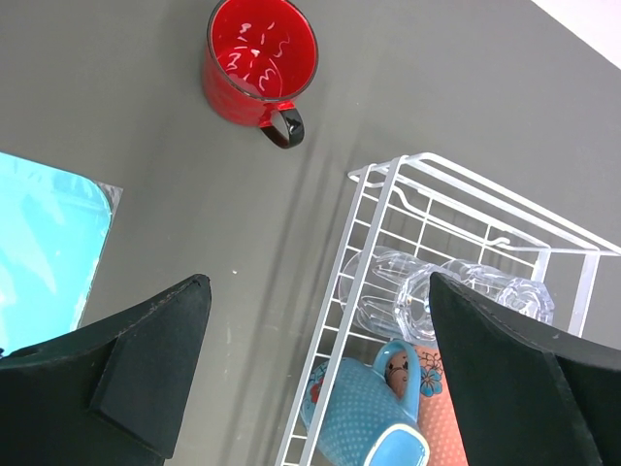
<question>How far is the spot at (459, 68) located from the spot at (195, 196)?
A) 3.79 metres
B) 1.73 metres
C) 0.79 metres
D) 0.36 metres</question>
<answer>D</answer>
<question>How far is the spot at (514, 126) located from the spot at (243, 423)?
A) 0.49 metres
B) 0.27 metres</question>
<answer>A</answer>
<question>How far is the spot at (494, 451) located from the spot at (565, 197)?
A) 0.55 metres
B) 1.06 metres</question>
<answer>A</answer>
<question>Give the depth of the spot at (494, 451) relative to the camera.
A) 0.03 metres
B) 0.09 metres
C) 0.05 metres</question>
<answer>B</answer>
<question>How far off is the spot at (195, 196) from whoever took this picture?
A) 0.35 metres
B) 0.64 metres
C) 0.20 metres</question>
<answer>A</answer>
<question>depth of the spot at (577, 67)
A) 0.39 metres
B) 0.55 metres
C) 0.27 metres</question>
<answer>B</answer>
